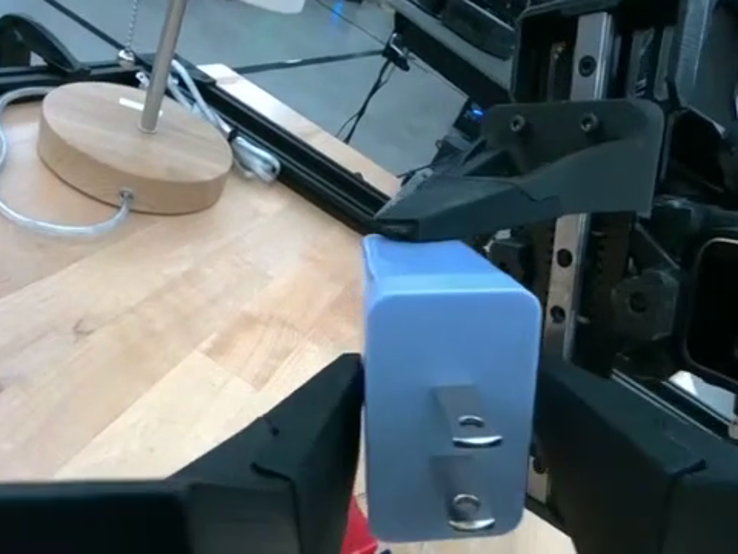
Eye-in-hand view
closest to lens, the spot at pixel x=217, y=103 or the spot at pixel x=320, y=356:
The spot at pixel x=320, y=356
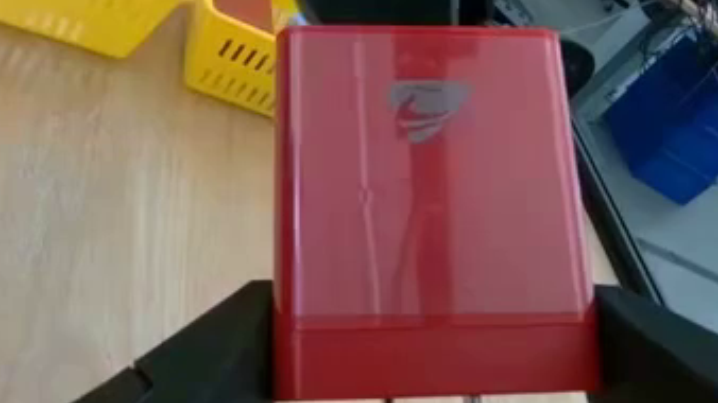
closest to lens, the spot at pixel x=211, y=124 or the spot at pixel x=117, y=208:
The spot at pixel x=117, y=208
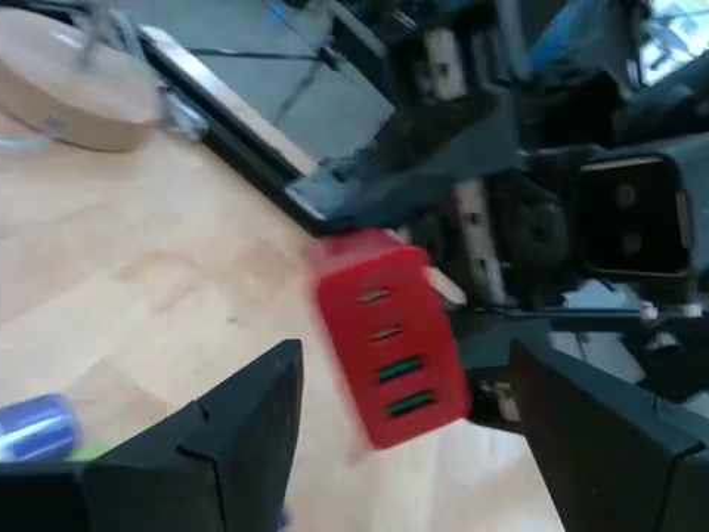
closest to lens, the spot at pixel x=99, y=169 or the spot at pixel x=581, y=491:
The spot at pixel x=581, y=491
